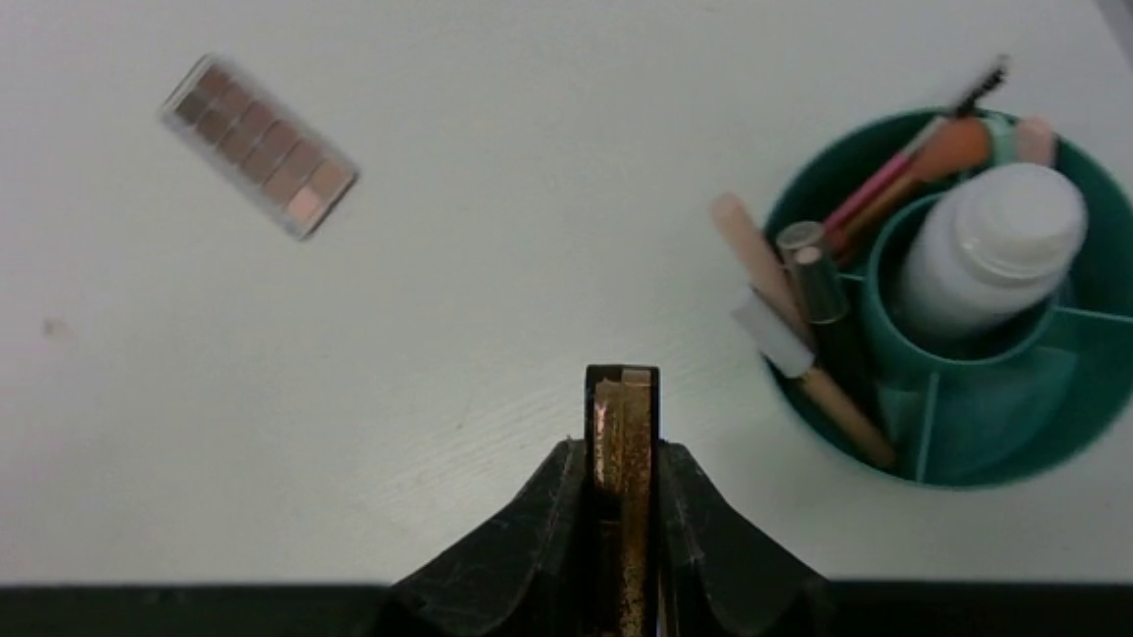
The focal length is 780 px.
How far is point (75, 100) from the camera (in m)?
0.486
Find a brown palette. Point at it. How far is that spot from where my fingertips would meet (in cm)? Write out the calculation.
Where the fingertips would meet: pixel (620, 460), depth: about 14.9 cm
Brown palette: pixel (289, 173), depth: about 45.0 cm
Ahead = object depth - fingertip depth = 45.0 - 14.9 = 30.1 cm
Right of the fingertips: about -19.4 cm
Down from the fingertips: about -12.5 cm
Distance = sqrt(ahead^2 + right^2 + down^2) = sqrt(30.1^2 + (-19.4)^2 + (-12.5)^2) = 37.9 cm
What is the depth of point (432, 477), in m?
0.409
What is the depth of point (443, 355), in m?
0.418
